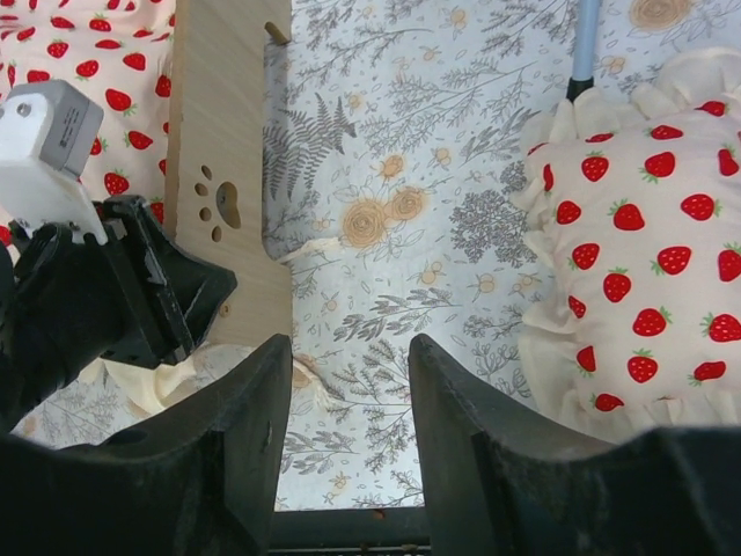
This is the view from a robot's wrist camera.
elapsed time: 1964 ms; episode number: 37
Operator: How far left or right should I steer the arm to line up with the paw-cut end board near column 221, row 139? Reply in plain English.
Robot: Best guess: 9.4 centimetres left.
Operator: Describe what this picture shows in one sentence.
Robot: Black gripper fingers reach over a pale surface with a botanical print, with a ruffled strawberry-print pillow on the right and, on the left, a wooden panel with a paw-shaped cutout, more strawberry fabric and another robot gripper.
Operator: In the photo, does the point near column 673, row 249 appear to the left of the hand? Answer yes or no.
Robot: No
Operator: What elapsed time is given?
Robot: 1964 ms
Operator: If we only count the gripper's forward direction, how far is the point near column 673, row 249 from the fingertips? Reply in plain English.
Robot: Close to 11.7 centimetres.
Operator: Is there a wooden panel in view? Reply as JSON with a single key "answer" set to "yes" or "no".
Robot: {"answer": "yes"}
